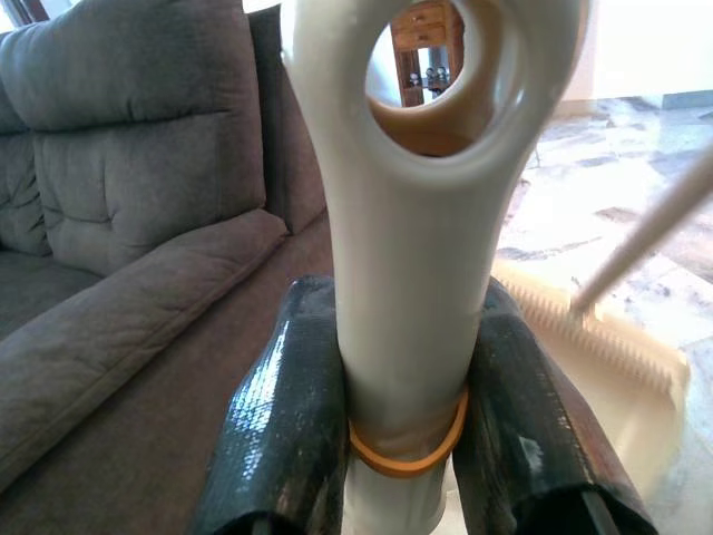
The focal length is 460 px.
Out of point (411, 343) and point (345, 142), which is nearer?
point (411, 343)

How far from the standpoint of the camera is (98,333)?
1.980ft

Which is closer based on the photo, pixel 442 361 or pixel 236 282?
pixel 442 361

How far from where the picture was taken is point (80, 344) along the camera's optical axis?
0.588 meters

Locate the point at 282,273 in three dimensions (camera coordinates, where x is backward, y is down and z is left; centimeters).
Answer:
(-85.4, 1.5, 14.7)

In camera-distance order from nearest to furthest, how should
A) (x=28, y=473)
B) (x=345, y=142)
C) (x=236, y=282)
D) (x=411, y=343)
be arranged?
(x=411, y=343)
(x=345, y=142)
(x=28, y=473)
(x=236, y=282)

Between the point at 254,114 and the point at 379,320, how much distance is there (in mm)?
828

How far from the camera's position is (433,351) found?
0.061 metres

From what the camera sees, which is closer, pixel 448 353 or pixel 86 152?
pixel 448 353

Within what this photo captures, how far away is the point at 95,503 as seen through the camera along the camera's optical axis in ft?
1.921

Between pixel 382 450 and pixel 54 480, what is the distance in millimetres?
637

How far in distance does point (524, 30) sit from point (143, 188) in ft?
2.885

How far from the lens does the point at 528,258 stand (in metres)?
1.473

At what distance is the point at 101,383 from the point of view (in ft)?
1.886

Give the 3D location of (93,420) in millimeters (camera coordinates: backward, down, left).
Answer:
(-571, 195, 338)

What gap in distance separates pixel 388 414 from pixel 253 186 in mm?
815

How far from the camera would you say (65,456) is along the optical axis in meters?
0.548

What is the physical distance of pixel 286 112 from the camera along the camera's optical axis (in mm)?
852

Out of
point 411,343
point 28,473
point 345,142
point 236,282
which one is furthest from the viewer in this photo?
point 236,282

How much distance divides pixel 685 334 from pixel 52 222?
1.554 meters

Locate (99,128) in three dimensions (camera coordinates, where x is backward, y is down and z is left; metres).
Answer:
(-0.904, -0.273, 0.520)

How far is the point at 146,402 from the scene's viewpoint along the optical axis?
626mm
